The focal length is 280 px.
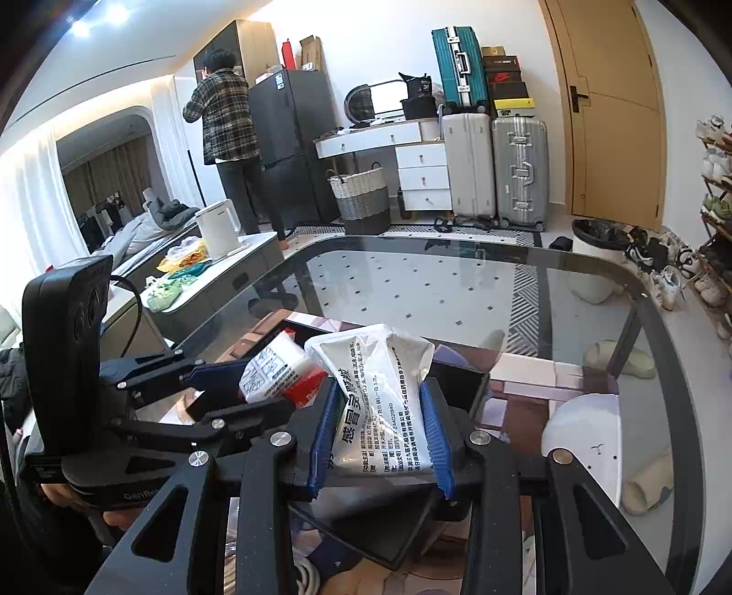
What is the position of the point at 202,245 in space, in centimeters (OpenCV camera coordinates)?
(-79.6, -32.5, 105.4)

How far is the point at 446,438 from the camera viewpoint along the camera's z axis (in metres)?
0.076

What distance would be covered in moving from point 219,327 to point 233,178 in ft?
5.096

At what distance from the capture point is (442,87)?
50.54 inches

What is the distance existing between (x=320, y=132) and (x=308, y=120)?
0.527ft

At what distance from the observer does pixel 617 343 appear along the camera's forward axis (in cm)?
23.9

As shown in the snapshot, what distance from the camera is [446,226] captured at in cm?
175.6

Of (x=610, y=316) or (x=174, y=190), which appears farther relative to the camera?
(x=174, y=190)

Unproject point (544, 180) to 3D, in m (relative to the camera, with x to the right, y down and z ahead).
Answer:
(0.982, -0.817, 1.325)

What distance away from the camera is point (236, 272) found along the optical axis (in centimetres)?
93.7

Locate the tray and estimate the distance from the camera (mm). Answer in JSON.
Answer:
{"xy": [462, 380], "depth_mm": 161}

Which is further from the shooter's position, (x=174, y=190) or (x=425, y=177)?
(x=174, y=190)

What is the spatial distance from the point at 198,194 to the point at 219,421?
3600 millimetres

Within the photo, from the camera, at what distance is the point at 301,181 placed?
2.047 metres

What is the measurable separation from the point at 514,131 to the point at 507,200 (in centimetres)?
45.2

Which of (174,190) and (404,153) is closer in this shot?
(404,153)

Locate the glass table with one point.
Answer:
(458, 284)

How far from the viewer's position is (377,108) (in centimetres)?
179.5

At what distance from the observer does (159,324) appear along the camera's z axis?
29.51 inches
